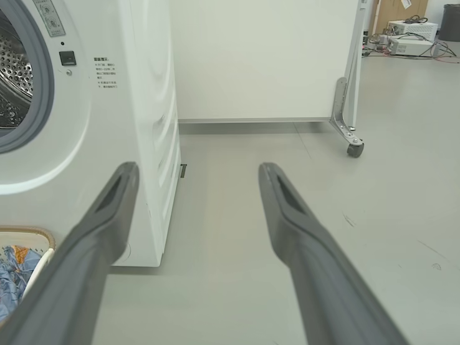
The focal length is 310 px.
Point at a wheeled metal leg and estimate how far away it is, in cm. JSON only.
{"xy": [346, 130], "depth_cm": 108.4}
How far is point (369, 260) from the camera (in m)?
0.67
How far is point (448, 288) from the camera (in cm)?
59.1
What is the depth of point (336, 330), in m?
0.06
